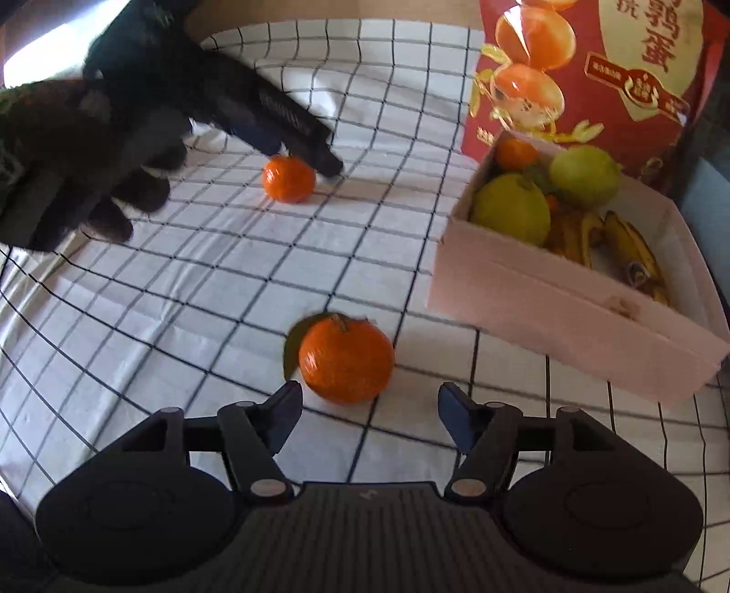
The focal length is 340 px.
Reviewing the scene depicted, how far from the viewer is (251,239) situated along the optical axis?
0.851ft

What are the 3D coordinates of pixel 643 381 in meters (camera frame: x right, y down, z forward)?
(0.173, 0.046, 0.158)

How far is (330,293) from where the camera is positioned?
0.221 meters

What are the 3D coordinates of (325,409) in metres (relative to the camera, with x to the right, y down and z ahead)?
(-0.022, 0.052, 0.168)

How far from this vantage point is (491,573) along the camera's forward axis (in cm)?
3.4

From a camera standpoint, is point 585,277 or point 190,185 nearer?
point 585,277

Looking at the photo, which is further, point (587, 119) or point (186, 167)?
point (186, 167)

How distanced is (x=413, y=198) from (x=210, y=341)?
0.705 feet

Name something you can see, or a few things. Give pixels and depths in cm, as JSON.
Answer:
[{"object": "white checked cloth", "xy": [183, 283], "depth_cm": 22.6}, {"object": "pink box", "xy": [548, 292], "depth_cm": 15.9}, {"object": "tall red package", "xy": [593, 69], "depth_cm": 20.4}]

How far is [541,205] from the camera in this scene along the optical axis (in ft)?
0.661

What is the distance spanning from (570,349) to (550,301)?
0.039 metres

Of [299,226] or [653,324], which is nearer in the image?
[653,324]

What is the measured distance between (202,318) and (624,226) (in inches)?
13.25

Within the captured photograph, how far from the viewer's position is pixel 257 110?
0.481 ft

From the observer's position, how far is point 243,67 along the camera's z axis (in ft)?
0.421

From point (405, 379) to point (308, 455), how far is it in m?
0.066

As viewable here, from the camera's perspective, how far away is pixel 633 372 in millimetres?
159

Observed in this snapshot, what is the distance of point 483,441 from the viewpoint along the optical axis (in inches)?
2.99
